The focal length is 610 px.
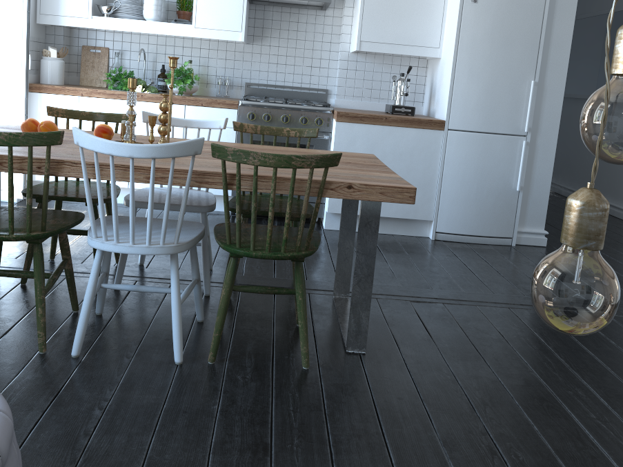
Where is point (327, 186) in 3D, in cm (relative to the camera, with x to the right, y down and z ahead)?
(6, -17, 220)

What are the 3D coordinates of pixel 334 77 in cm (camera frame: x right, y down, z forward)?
(20, -131, 500)

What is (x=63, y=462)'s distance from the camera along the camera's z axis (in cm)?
169

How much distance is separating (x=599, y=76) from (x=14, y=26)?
11116mm

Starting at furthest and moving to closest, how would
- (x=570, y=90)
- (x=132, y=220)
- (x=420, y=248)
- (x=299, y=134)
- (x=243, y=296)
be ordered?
(x=570, y=90) > (x=420, y=248) > (x=299, y=134) > (x=243, y=296) > (x=132, y=220)

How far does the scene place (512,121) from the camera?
4311mm

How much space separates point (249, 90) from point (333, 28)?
2.84 feet

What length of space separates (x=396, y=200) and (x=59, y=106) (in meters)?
3.24

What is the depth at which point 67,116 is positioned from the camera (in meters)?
3.12

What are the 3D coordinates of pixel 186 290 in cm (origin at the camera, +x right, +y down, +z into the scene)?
(-49, 22, 242)

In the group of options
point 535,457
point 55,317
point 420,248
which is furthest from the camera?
point 420,248

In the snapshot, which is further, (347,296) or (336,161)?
(347,296)

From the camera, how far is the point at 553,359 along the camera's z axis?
8.74 ft

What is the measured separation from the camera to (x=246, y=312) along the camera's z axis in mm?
2835

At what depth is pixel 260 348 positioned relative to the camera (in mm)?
2488

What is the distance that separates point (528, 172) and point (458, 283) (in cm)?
141

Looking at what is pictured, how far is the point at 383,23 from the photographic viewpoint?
4.41 m

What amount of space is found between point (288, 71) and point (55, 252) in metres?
2.53

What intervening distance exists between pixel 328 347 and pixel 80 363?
37.8 inches

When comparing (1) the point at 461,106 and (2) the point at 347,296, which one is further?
(1) the point at 461,106

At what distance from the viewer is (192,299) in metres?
2.93

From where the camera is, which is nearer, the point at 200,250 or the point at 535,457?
the point at 535,457

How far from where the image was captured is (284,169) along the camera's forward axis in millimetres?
2406
